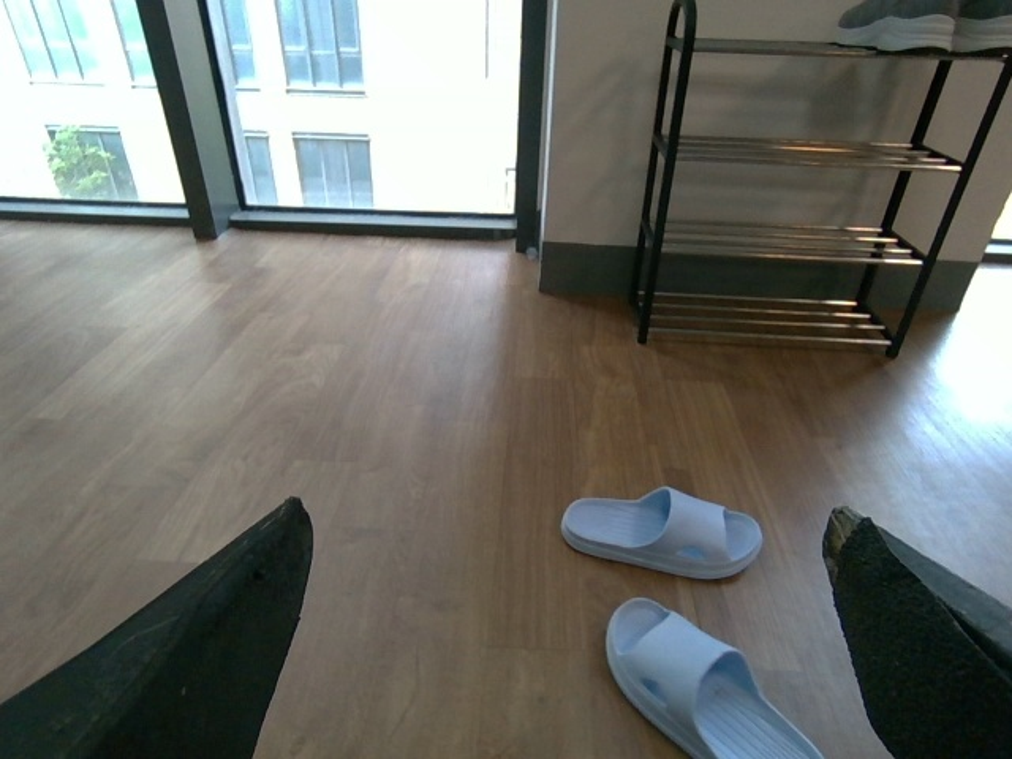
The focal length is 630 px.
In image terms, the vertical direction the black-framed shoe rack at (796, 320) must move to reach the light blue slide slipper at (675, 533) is down.
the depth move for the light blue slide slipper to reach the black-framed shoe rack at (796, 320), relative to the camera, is farther
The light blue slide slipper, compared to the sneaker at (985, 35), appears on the left side in the image.
